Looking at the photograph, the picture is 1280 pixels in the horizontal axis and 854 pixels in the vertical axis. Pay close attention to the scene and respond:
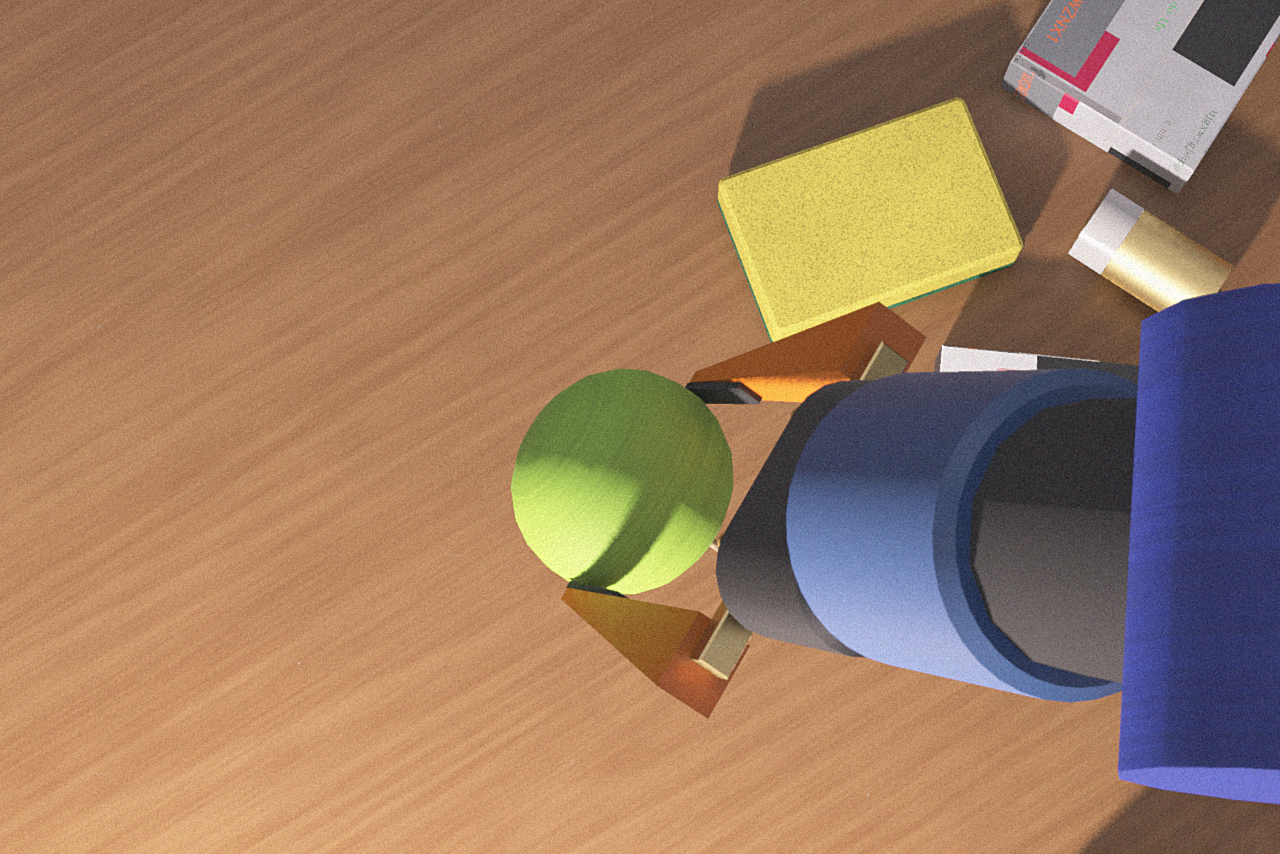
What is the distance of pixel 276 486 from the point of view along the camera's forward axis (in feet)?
3.138

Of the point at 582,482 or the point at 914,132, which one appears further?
the point at 914,132

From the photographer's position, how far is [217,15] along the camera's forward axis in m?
1.003

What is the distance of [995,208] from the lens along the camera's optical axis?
95.3cm

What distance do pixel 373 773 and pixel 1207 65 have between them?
463mm

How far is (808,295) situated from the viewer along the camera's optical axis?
0.945m

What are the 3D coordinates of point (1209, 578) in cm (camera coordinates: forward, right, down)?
(32.9, 8.3, 2.2)

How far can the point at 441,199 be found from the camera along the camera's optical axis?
983 millimetres

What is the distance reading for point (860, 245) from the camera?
0.950 metres

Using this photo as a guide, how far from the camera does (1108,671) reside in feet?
1.263

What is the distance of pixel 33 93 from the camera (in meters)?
0.996

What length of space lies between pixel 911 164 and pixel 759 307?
0.089 meters

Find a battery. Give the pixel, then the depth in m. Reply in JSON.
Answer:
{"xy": [1147, 255], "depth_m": 0.941}

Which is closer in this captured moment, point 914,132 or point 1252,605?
point 1252,605

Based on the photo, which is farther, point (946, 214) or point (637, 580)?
point (946, 214)

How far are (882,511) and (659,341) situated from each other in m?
0.549

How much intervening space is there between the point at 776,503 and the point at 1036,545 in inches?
4.52

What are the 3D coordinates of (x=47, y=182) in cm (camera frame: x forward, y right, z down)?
(98.7, -26.0, -10.7)
